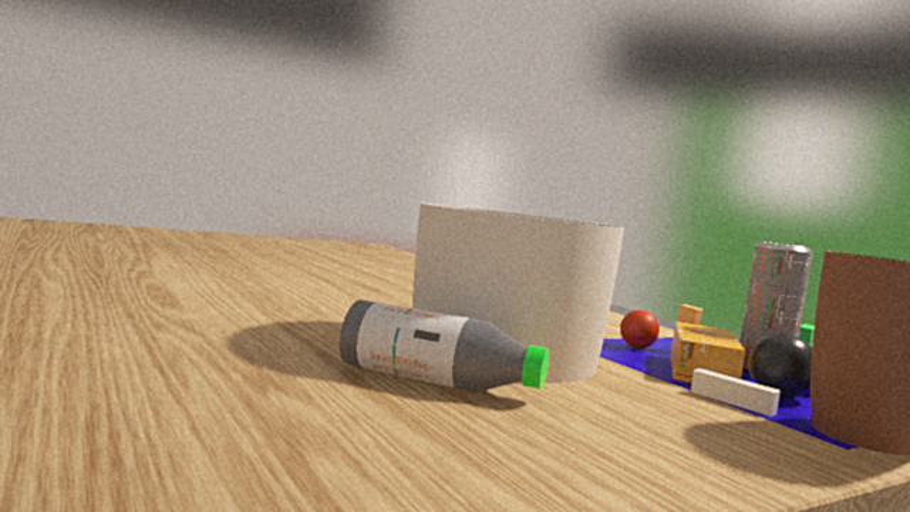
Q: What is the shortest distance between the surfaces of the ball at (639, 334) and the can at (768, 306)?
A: 3.2 inches
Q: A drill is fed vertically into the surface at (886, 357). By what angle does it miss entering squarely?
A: 86 degrees
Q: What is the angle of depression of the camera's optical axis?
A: 5 degrees
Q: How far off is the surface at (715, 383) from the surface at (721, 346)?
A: 1.9 inches
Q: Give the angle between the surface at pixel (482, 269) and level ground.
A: 88 degrees
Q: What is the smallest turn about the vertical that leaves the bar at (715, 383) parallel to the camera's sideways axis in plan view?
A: 44 degrees
